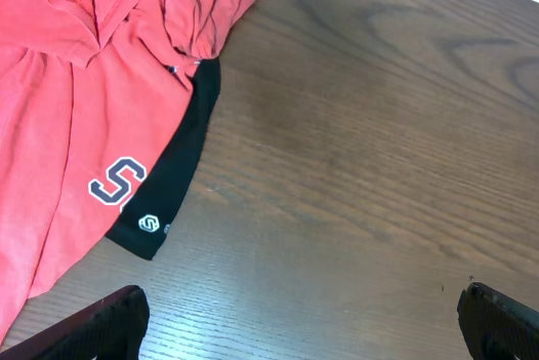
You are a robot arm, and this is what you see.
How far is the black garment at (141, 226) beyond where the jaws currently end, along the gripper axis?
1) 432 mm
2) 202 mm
2) 202 mm
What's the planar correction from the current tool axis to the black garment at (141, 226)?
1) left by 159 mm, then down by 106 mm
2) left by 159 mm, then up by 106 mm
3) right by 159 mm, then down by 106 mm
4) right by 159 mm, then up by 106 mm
1) left by 159 mm, then down by 106 mm
